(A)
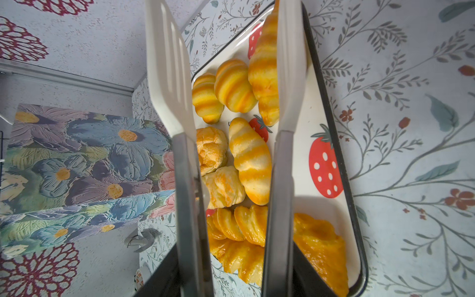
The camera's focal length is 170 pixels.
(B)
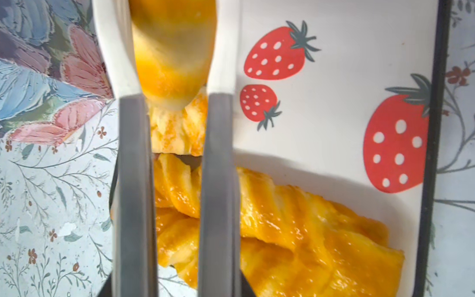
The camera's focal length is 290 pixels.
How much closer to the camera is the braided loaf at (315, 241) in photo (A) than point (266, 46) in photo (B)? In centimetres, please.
10.9 centimeters.
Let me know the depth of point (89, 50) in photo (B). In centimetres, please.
33.0 centimeters.
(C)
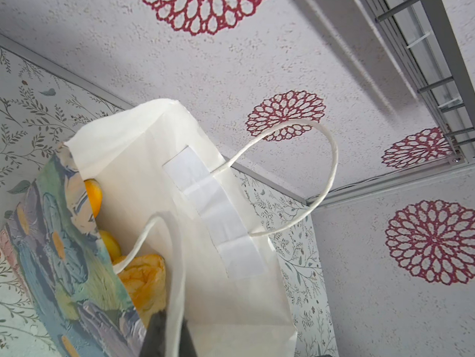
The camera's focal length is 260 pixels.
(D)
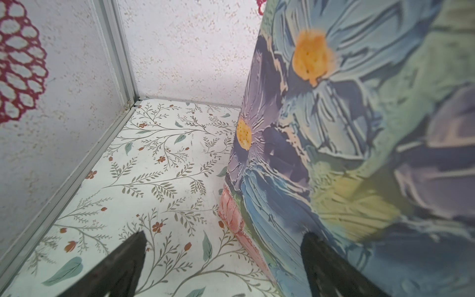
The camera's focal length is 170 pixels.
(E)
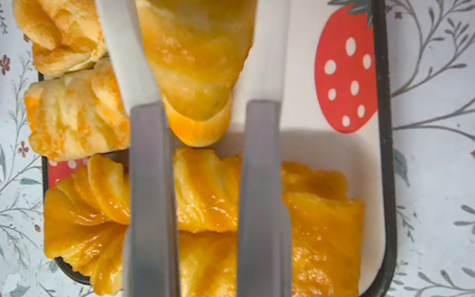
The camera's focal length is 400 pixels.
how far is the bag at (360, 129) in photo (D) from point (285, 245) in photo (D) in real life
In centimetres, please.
9.8 centimeters.
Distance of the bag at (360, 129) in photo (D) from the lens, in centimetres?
5.4 centimeters.
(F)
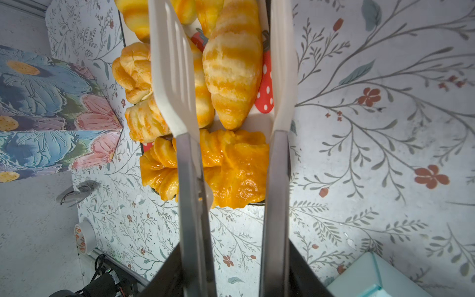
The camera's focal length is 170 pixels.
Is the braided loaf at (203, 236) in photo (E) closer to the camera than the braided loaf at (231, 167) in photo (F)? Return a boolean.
False
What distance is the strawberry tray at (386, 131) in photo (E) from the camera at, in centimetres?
21.1 centimeters.
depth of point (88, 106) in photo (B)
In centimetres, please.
31.5 centimeters.
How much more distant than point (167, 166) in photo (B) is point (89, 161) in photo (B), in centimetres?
8.2 centimeters.
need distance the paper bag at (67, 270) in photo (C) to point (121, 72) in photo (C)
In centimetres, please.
40.8 centimeters.
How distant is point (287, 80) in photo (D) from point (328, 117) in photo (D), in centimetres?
2.5 centimeters.
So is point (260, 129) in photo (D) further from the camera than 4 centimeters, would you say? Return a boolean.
True
